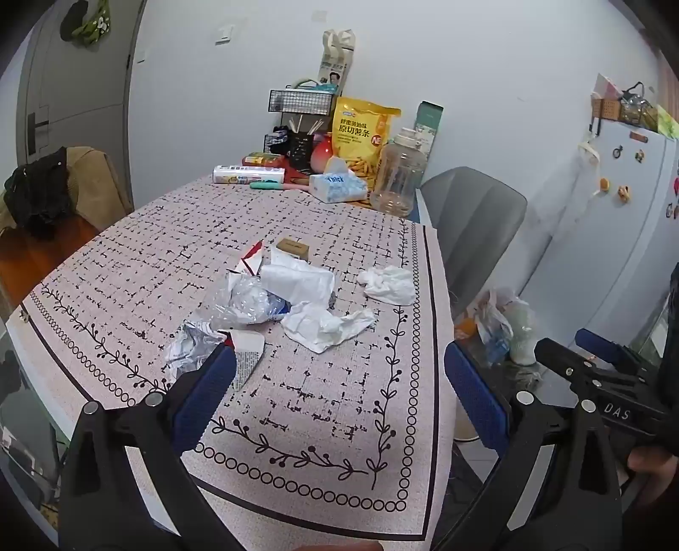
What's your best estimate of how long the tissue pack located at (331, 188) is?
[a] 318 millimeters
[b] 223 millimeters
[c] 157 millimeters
[c] 157 millimeters
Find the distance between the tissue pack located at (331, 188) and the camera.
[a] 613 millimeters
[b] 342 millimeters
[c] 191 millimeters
[a] 613 millimeters
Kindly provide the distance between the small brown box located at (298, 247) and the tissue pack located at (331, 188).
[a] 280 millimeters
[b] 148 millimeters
[a] 280 millimeters
